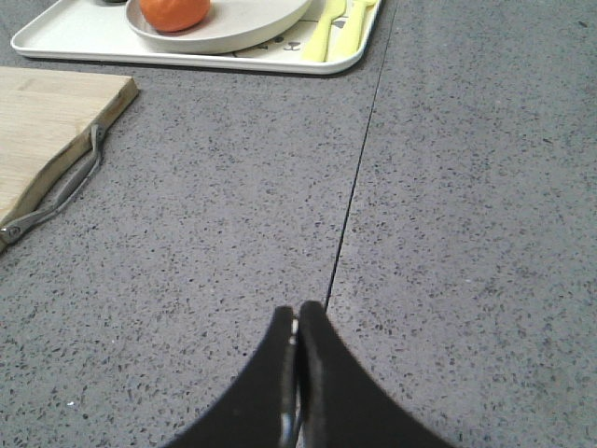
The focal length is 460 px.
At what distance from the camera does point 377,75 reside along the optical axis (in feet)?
1.310

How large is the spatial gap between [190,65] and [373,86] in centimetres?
17.6

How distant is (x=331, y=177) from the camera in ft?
1.046

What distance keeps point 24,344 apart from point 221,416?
0.235m

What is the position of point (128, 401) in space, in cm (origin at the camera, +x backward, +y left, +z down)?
(-22.7, 8.2, 9.2)

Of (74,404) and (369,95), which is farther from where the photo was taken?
(369,95)

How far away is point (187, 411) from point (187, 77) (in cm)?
30.6

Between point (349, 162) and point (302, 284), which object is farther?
point (349, 162)

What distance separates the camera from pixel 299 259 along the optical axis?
10.80 inches

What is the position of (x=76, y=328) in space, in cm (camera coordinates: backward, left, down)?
(-25.8, 12.3, 6.4)

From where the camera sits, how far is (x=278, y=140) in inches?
13.88

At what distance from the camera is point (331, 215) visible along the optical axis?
0.970ft

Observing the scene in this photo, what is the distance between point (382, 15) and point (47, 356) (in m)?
0.420

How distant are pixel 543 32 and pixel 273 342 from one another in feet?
1.443

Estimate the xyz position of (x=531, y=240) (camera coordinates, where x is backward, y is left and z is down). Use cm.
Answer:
(-26.7, -13.6, 1.6)

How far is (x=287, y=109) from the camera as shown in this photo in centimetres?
37.9

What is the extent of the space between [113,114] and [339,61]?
19.5 centimetres

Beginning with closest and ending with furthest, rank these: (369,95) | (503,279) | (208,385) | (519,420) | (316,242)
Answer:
(519,420), (208,385), (503,279), (316,242), (369,95)

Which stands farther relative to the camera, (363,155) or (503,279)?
(363,155)

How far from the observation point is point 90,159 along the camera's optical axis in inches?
13.64

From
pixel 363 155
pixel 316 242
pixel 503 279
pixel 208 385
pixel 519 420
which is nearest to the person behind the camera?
pixel 519 420

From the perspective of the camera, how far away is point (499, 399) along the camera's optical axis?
0.211 metres

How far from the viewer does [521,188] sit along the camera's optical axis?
295mm
